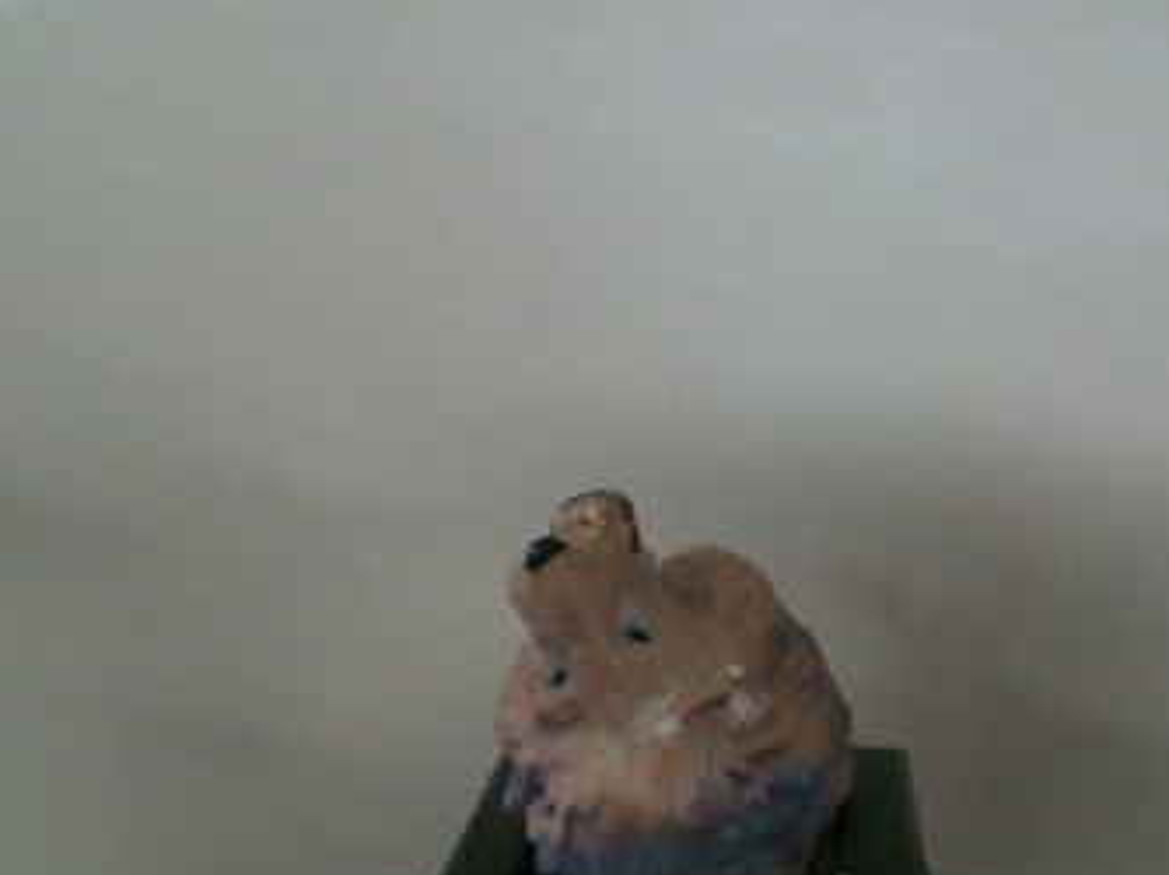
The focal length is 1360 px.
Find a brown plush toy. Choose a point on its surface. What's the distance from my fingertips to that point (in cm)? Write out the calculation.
Where the fingertips would meet: at (699, 829), depth ~ 16.4 cm
Brown plush toy: at (677, 722), depth ~ 13.6 cm
Ahead = object depth - fingertip depth = 13.6 - 16.4 = -2.8 cm
Right of the fingertips ~ 0.0 cm
Down from the fingertips ~ -2.2 cm
Distance = sqrt(ahead**2 + right**2 + down**2) = sqrt((-2.8)**2 + 0.0**2 + (-2.2)**2) = 3.6 cm
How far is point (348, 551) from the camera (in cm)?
31.5
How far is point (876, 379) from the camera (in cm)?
29.6
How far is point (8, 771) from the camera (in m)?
0.329
